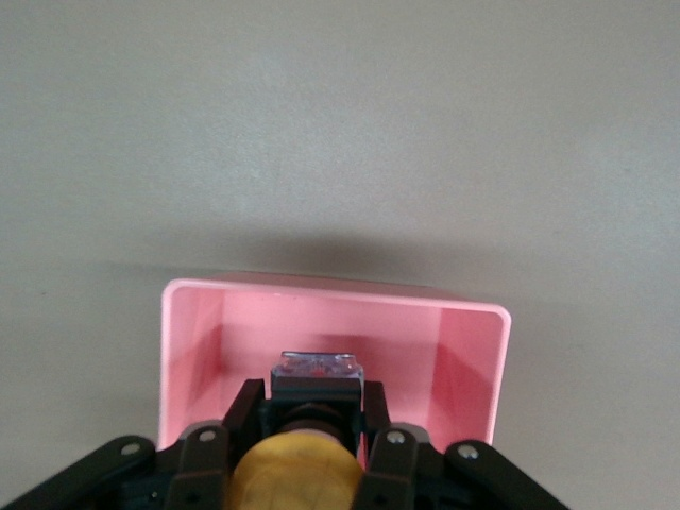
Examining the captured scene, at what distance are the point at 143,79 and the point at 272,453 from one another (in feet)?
0.671

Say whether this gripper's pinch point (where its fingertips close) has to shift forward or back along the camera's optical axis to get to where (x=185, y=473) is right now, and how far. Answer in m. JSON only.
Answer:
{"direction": "back", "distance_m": 0.067}

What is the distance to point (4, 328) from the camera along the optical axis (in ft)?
0.760

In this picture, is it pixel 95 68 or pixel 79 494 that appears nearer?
pixel 79 494

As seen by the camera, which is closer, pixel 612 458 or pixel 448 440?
pixel 448 440

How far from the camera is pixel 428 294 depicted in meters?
0.200

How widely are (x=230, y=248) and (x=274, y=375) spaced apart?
0.105 metres

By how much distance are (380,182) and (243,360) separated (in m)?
0.129

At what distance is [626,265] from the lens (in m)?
0.246

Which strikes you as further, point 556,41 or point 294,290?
point 556,41

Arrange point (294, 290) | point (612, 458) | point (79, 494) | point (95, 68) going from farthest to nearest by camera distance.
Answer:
1. point (612, 458)
2. point (95, 68)
3. point (294, 290)
4. point (79, 494)

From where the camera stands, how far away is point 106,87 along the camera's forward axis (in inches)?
8.60

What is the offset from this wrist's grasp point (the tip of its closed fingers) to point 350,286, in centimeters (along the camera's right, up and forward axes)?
(1.5, 4.5, 4.1)

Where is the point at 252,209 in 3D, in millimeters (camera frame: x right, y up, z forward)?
(-51, 26, 230)

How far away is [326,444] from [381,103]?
181mm

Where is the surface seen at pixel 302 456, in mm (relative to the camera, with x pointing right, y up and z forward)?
(-10, -52, 106)

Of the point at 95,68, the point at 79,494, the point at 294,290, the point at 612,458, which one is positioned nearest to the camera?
the point at 79,494

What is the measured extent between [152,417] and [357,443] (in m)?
0.163

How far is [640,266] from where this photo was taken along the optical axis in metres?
0.247

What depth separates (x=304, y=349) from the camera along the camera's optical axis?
0.238 meters

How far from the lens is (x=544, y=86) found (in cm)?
23.0

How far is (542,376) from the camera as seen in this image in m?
0.252

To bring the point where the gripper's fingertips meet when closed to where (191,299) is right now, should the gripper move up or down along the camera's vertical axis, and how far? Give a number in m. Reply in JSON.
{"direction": "up", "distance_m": 0.041}

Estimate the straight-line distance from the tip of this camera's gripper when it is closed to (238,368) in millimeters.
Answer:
89

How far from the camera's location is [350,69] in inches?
8.81

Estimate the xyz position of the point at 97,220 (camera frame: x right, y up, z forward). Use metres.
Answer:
(-0.136, 0.020, 0.227)
